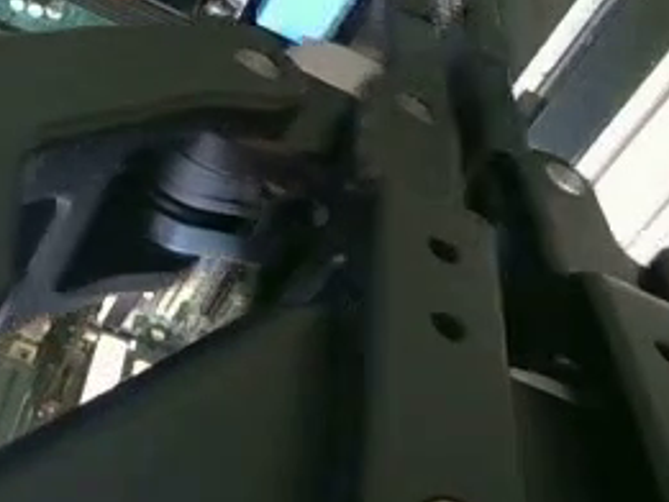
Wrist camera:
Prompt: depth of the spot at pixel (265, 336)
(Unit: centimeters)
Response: Depth: 8.4 centimeters.

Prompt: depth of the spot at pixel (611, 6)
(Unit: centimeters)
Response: Depth: 25.6 centimeters.

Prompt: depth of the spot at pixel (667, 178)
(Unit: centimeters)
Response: Depth: 50.0 centimeters.

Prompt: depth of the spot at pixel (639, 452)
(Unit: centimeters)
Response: Depth: 8.3 centimeters.

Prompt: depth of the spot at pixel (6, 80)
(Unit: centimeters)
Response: Depth: 8.9 centimeters.

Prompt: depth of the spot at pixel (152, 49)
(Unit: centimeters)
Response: Depth: 10.4 centimeters.

